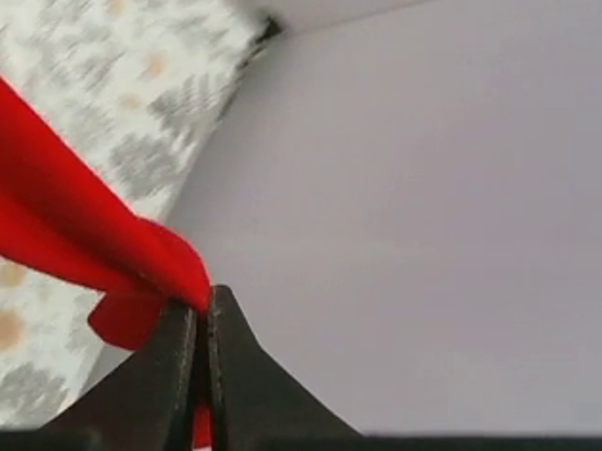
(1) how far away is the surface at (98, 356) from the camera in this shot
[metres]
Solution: 0.557 m
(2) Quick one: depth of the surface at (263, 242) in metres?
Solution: 0.572 m
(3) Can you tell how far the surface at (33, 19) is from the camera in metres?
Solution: 0.517 m
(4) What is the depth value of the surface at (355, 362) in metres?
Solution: 0.464 m
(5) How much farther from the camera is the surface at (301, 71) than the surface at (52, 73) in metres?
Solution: 0.157 m
